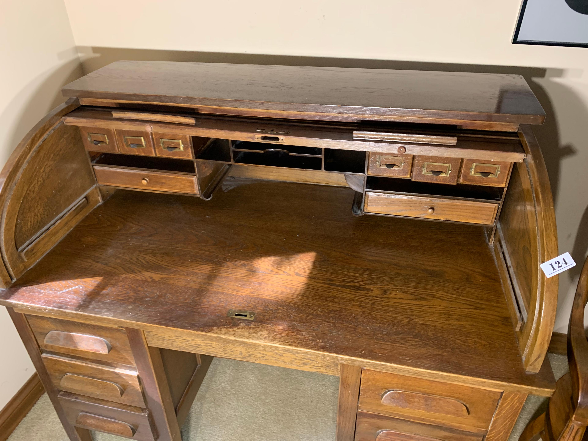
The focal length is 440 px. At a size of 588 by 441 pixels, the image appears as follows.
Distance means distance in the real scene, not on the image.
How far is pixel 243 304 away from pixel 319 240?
1.15 feet

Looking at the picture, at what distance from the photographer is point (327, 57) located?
154 cm

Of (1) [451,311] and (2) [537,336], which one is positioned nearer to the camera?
(2) [537,336]

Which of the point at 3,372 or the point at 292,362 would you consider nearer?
the point at 292,362

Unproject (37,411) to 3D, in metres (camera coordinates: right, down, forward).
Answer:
(-1.06, 0.79, 1.81)

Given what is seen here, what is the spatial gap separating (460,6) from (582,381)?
1.12 m

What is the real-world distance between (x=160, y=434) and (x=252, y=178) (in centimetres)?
95

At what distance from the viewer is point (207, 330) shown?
1.09 m

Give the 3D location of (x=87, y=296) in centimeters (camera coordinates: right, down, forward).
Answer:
(-56, 21, 119)

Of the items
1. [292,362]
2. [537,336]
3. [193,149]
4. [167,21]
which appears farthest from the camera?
[167,21]

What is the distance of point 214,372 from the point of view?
198 cm

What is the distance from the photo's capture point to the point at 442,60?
4.82ft

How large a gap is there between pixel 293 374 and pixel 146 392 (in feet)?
2.60

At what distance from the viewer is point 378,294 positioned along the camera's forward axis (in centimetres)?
118

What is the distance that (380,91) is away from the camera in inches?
48.3

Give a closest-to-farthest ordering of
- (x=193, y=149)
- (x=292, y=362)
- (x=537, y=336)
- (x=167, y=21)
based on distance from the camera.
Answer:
(x=537, y=336) → (x=292, y=362) → (x=193, y=149) → (x=167, y=21)

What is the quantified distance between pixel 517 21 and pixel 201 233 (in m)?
1.19

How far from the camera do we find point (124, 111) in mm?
1284

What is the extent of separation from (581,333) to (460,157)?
573 millimetres

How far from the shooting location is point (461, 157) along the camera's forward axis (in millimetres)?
1113

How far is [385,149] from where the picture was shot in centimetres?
115

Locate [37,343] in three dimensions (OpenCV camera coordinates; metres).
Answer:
(-0.77, 0.37, 1.32)

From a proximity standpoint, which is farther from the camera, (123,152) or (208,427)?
(208,427)
